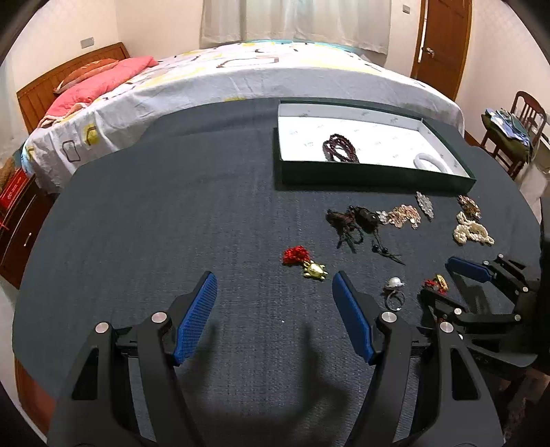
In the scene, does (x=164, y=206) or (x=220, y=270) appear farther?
(x=164, y=206)

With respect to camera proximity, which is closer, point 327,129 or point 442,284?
point 442,284

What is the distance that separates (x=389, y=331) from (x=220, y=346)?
0.127m

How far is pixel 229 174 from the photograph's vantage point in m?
0.264

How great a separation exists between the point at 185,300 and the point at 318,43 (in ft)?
6.530

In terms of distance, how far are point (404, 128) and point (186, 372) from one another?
0.539 metres

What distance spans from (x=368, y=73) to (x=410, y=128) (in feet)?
0.780

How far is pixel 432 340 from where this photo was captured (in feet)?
0.197

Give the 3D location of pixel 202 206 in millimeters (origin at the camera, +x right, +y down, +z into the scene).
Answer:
(-82, -17, 230)

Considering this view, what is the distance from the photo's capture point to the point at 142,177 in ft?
0.883

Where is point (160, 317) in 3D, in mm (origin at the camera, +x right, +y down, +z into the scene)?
(-47, 39, 71)

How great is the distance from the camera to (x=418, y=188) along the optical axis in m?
0.248

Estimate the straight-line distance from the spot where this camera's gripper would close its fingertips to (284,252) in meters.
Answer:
0.057

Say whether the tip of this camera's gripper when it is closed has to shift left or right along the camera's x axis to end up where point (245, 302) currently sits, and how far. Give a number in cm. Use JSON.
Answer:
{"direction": "left", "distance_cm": 2.4}

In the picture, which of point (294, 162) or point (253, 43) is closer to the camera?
point (294, 162)

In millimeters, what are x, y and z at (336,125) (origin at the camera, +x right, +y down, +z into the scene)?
(112, -179, 353)

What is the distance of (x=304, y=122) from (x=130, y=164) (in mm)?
321

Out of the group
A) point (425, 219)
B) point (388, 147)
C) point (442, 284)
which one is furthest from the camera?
point (388, 147)

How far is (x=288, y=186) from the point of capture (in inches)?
9.75

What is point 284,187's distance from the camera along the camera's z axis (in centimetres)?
24.7

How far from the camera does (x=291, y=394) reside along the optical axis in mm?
117

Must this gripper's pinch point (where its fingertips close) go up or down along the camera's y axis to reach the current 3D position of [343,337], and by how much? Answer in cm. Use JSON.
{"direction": "down", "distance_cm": 5.6}

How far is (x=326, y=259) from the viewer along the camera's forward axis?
18.9 cm

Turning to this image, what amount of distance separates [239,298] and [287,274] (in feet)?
0.149

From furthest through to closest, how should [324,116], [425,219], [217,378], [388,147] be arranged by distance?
1. [324,116]
2. [388,147]
3. [425,219]
4. [217,378]

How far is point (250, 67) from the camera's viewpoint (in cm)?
47.3

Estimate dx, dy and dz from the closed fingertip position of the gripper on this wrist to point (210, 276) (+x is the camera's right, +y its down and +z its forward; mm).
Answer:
(-35, -5, -20)
